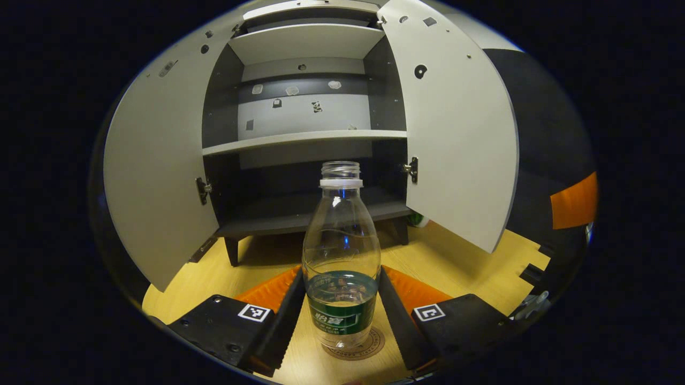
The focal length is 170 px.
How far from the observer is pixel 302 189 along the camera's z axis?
57.3 centimetres

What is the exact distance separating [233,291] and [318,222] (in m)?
0.345

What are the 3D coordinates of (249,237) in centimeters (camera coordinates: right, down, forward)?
(-30.4, 15.8, 48.9)

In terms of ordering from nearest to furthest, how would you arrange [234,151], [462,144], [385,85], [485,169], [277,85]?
[485,169]
[462,144]
[234,151]
[385,85]
[277,85]

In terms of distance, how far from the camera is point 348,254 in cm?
10.0

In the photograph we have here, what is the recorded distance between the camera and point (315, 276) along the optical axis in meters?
0.104

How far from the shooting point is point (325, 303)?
0.099m

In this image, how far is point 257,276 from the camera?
0.319m

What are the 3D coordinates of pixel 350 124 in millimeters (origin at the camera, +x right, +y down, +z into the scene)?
(30, -292, 575)

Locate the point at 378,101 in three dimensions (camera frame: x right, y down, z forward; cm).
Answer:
(12.0, -34.9, 47.8)

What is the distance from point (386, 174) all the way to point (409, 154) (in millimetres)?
138

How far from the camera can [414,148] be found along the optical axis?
1.070 ft

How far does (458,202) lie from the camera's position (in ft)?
0.760

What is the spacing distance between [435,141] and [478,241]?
0.208m

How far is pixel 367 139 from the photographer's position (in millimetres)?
404

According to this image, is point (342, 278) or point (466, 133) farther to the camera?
point (466, 133)

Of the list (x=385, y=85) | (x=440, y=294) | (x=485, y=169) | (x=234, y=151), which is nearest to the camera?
(x=440, y=294)

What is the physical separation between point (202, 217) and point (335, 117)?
53.7 cm

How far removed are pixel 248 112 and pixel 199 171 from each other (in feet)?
1.225

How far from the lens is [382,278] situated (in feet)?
0.398

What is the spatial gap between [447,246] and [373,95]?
1.967 ft

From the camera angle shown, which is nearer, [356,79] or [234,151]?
[234,151]

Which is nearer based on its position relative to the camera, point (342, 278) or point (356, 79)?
point (342, 278)
